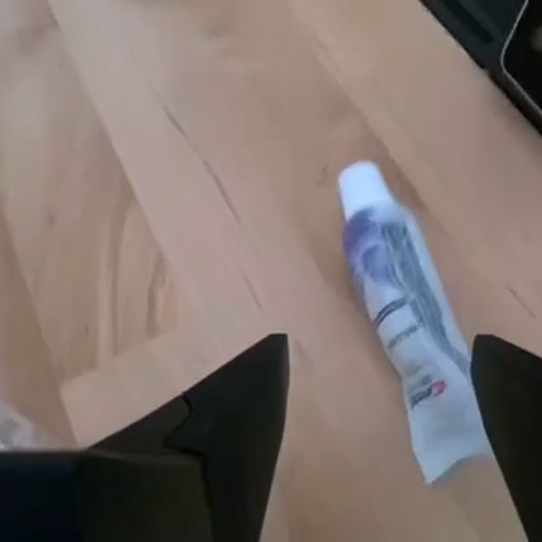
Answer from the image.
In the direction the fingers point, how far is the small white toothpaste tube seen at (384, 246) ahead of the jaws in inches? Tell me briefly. The small white toothpaste tube is 2.0 inches ahead.
